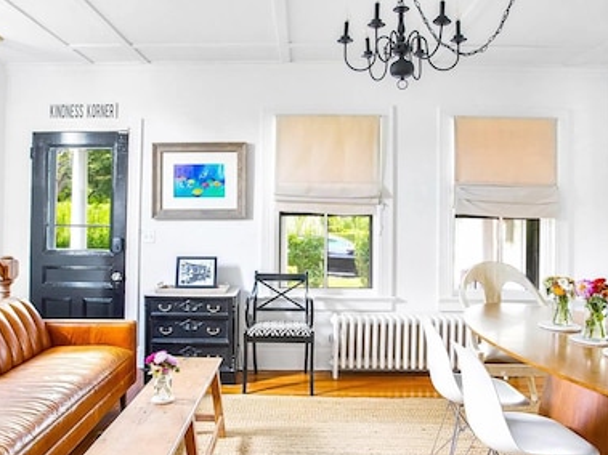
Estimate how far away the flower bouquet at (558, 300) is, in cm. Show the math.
Opposite edges: (559, 275), (559, 326)
Real size ≈ 27.4 cm
Size in pixels = 326 - 275 = 51 px
Focal length ≈ 530 px
Distance = focal length · real size / size in pixels = 530 · 27.4 / 51 = 284.7 cm
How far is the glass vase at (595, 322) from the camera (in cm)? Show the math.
Opposite edges: (594, 310), (594, 340)
Real size ≈ 14.7 cm
Size in pixels = 340 - 310 = 30 px
Distance = focal length · real size / size in pixels = 530 · 14.7 / 30 = 259.7 cm
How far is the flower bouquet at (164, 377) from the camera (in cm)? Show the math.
Opposite edges: (159, 351), (167, 404)
Real size ≈ 25.2 cm
Size in pixels = √((167 - 159)² + (404 - 351)²) = 54 px
Distance = focal length · real size / size in pixels = 530 · 25.2 / 54 = 247.3 cm
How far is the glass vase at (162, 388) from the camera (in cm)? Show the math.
Opposite edges: (162, 373), (162, 405)
Real size ≈ 14.8 cm
Size in pixels = 405 - 373 = 32 px
Distance = focal length · real size / size in pixels = 530 · 14.8 / 32 = 245.1 cm
